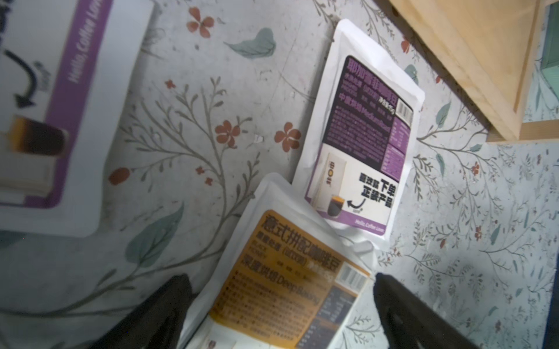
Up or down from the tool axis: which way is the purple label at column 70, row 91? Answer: up
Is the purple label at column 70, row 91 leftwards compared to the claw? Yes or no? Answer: yes
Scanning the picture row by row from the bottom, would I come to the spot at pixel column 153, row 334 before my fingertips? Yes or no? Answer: yes
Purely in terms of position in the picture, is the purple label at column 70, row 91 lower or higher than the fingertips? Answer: higher
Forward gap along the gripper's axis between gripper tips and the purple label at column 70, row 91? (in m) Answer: 0.011 metres
